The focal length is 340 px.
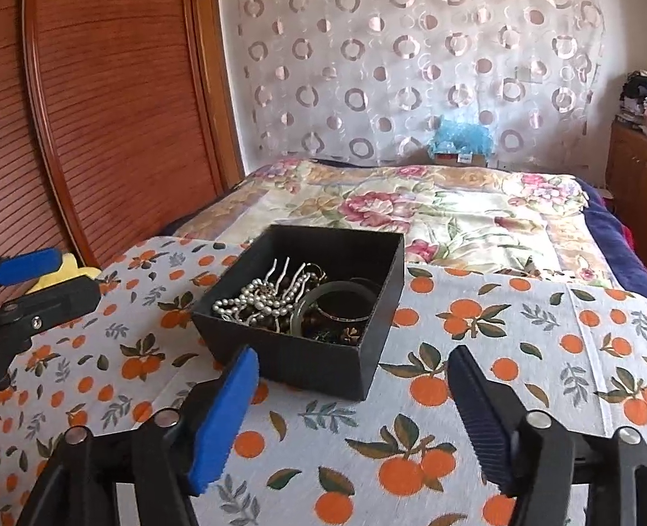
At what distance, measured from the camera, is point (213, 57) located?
1.840 metres

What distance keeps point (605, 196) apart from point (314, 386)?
2.082 m

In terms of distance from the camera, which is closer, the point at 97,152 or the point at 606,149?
the point at 97,152

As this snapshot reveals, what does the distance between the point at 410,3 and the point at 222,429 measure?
2088 millimetres

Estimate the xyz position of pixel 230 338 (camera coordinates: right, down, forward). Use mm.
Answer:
(-65, 52, 222)

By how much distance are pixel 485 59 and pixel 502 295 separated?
1849 millimetres

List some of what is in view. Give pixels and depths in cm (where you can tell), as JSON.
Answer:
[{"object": "black open box", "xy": [300, 363], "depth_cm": 20.6}, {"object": "pearl string", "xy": [251, 303]}, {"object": "silver hair comb", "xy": [284, 270], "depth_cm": 29.3}, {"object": "orange-print cloth", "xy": [547, 363], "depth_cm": 20.2}, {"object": "wooden sliding door", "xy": [81, 89]}, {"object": "dark bangle", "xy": [338, 300]}]

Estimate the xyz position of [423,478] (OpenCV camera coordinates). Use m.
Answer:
(0.055, 0.123, 0.159)

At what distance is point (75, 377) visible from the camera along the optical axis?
25.5 cm

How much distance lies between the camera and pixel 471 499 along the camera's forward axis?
14.0cm

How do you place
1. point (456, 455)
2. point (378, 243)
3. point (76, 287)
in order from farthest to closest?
point (378, 243) > point (456, 455) > point (76, 287)

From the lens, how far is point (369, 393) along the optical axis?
0.709 feet

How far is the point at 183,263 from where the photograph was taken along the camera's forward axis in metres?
0.398

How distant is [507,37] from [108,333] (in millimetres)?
2085

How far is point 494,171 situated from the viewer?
1.177 m

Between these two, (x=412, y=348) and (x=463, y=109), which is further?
(x=463, y=109)

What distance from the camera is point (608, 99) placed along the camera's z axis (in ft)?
4.116

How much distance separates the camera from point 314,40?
1.735m
